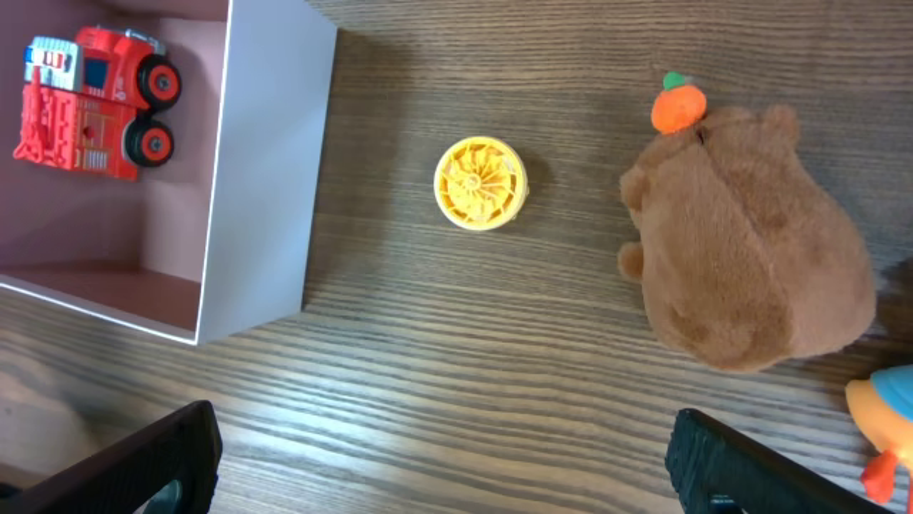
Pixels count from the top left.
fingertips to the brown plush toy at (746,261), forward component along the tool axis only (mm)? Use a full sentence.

Ignoring sideways offset, the brown plush toy at (746,261) is ahead of the fingertips along the gripper's axis by 75 millimeters.

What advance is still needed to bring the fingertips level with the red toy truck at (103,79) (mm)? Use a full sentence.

Along where the gripper points, the separation between its tips and the red toy truck at (103,79) is 233 millimeters.

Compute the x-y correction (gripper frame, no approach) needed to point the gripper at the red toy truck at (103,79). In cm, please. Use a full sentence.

To center the red toy truck at (103,79) on the tool axis, the gripper moves 22.0 centimeters left and 5.2 centimeters up.

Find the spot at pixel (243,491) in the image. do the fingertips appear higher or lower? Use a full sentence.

In the image, the fingertips appear higher than the spot at pixel (243,491).

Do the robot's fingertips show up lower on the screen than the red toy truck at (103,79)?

Yes.

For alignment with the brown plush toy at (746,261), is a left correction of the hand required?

No

